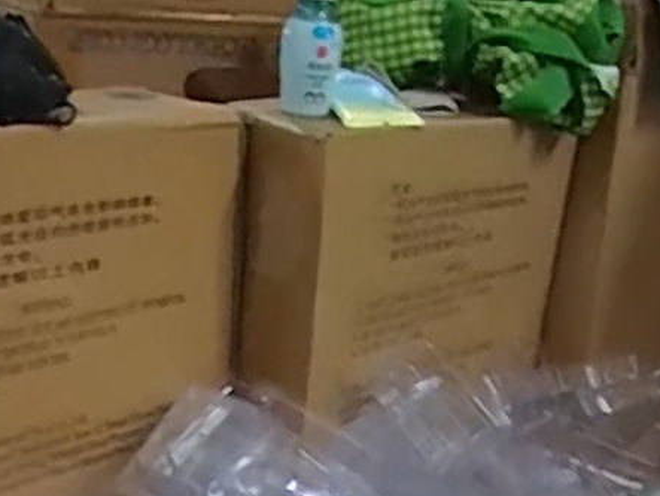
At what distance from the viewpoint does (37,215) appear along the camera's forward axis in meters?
0.533

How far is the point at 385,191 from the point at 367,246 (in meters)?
0.038

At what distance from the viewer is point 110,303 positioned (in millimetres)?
585

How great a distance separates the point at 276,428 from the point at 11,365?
17.0cm

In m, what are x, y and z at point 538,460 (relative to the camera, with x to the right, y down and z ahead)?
(0.147, 0.151, 0.673)

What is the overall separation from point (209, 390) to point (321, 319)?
0.287 feet

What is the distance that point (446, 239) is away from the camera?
68.9cm

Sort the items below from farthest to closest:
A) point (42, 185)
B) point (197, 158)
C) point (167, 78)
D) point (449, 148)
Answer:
point (167, 78) → point (449, 148) → point (197, 158) → point (42, 185)

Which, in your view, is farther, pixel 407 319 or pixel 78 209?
pixel 407 319

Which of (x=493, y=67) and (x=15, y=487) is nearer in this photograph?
(x=15, y=487)

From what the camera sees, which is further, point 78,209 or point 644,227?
point 644,227

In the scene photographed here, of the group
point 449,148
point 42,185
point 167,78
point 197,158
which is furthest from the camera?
point 167,78

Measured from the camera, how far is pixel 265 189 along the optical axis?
636 mm

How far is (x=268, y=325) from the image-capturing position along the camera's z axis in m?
0.638

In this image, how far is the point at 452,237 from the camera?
27.31 inches

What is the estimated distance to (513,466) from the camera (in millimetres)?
660

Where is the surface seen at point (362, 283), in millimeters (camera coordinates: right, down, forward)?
(22, 24, 641)

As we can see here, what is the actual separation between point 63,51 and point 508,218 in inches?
14.48

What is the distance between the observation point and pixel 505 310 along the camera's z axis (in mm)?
776

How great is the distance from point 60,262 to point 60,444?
0.117 metres

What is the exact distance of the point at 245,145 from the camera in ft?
2.059

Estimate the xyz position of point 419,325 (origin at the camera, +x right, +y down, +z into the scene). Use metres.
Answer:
(0.066, 0.057, 0.701)

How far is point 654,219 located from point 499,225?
16.9 centimetres
